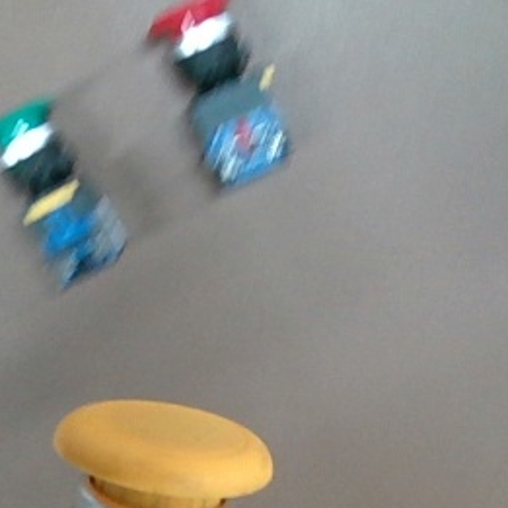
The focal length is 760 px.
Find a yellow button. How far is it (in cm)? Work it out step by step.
Pixel: (154, 456)
Endpoints: (58, 451), (271, 464)
Span in the image = √((271 − 58)² + (464 − 451)²) = 213 px
True span ≈ 3.8 cm
Depth = focal length × true span ÷ span in the image = 760 × 3.8 ÷ 213 = 13.6 cm
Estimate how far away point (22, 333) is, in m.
0.385
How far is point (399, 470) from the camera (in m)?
0.401
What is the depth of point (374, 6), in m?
0.336
